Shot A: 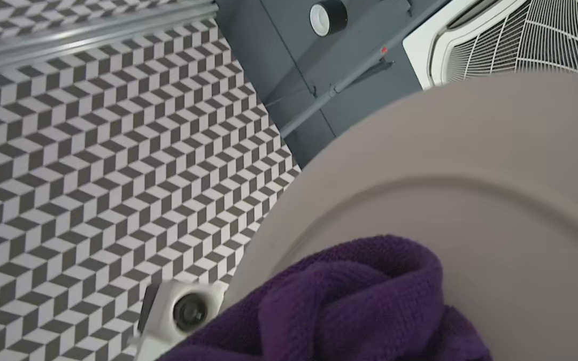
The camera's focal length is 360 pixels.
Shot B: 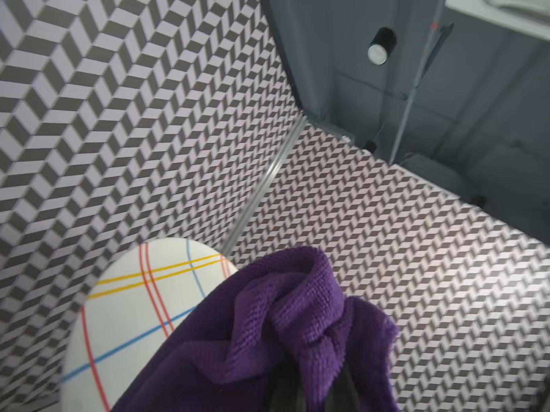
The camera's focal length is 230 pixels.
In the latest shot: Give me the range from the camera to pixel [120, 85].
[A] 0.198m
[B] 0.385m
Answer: B
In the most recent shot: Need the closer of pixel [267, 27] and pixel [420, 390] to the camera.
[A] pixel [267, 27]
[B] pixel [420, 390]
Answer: A
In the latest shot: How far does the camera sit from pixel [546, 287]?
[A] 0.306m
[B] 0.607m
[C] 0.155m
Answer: B
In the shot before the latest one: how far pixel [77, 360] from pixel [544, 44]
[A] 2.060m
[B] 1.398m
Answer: B
